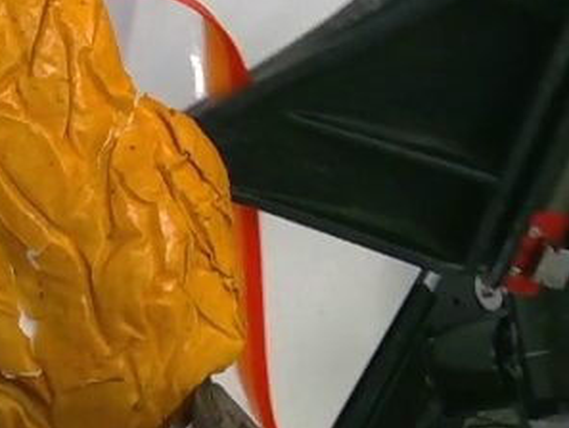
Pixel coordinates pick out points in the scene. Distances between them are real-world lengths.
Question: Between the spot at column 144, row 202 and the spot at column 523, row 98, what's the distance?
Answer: 9.5 centimeters

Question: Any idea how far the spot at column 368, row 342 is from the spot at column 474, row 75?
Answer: 40.4 centimeters

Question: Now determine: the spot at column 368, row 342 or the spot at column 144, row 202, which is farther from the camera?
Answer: the spot at column 368, row 342

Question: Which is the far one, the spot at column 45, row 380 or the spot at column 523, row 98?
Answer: the spot at column 523, row 98

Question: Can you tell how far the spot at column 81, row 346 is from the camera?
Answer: 12.6 centimeters

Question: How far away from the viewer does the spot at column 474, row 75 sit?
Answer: 19.3 centimeters

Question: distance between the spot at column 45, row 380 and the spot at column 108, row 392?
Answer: 1.0 centimeters

